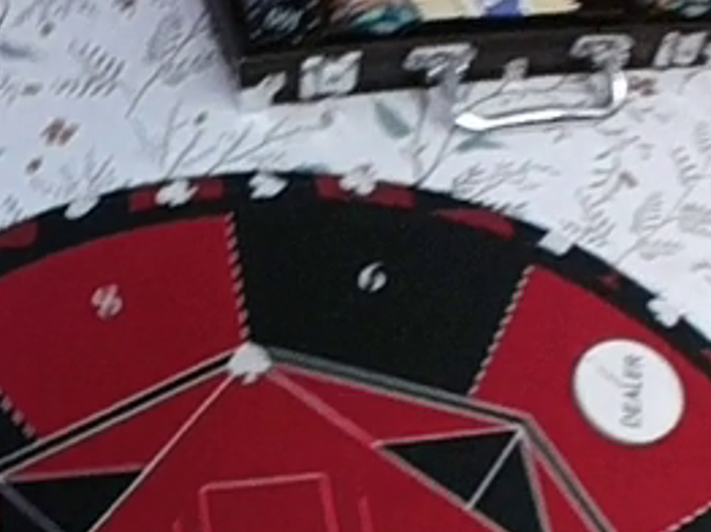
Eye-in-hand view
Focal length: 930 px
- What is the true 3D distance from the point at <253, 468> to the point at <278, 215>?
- About 12.1 cm
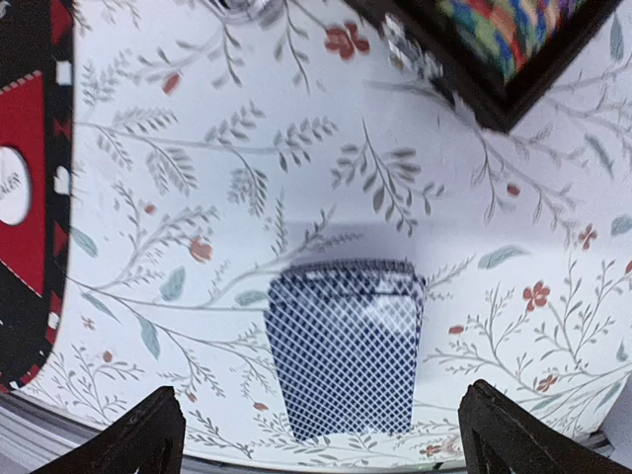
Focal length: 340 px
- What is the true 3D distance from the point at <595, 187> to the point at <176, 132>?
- About 21.8 cm
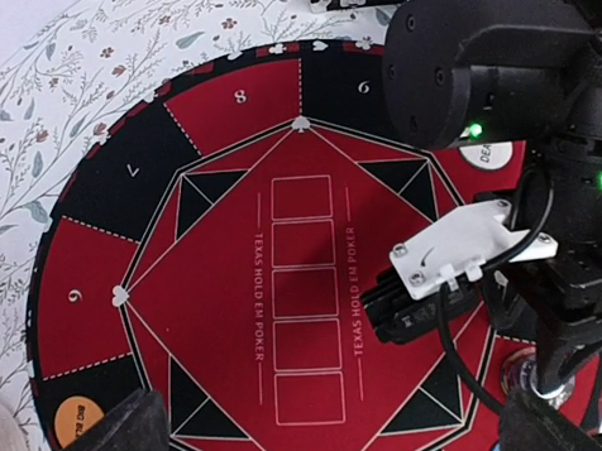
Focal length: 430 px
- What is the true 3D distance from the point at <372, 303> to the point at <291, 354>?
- About 11.3 cm
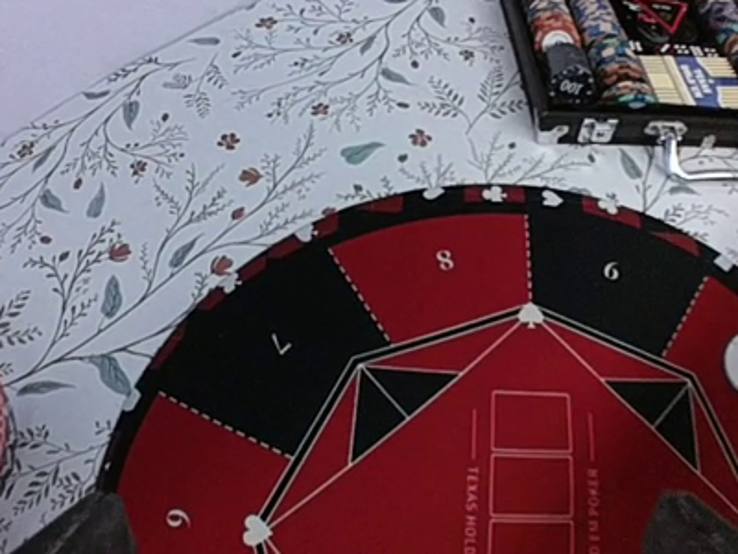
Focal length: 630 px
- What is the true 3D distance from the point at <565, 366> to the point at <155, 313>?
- About 25.1 cm
